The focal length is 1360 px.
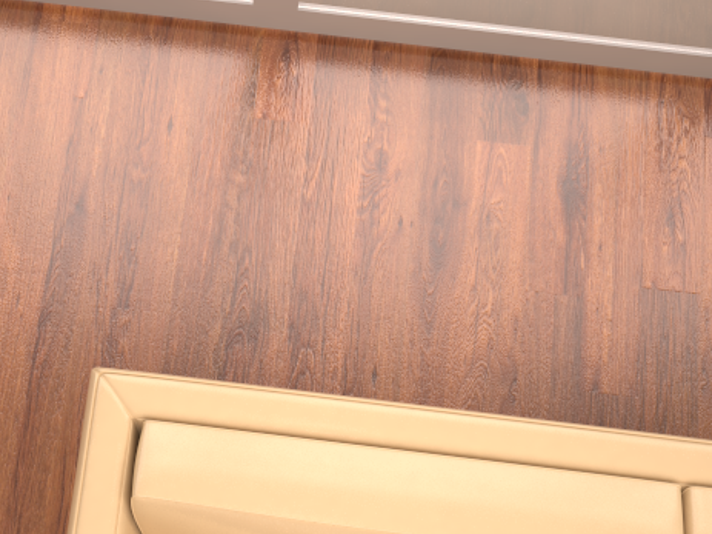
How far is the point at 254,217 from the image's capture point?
295cm

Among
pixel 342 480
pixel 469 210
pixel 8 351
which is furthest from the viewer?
pixel 469 210

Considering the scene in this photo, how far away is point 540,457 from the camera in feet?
6.68

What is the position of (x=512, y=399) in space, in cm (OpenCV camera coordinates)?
(32, 28, 289)

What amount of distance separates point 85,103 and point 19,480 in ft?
2.78

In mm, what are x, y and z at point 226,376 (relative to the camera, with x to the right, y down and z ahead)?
(-272, 229, 2835)

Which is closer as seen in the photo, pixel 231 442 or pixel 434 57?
pixel 231 442

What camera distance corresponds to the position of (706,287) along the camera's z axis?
3008mm

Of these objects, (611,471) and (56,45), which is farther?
(56,45)

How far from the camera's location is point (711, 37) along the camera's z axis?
2.97 m

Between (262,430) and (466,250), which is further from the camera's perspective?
(466,250)

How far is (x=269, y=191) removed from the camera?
2.97 meters

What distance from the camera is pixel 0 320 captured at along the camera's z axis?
9.24ft

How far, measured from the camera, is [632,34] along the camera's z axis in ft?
9.79

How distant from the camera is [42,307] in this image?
2.84m

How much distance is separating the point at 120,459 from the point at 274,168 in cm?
114

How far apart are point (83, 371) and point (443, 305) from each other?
0.78m

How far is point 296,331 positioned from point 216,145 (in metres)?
0.46

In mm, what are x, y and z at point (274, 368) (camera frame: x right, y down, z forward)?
(-173, 214, 2852)

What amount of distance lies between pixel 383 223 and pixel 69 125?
726mm

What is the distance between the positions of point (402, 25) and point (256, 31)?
0.34 m

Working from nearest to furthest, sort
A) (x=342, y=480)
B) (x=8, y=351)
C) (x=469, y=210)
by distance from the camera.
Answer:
(x=342, y=480), (x=8, y=351), (x=469, y=210)

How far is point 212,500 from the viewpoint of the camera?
1.93 m
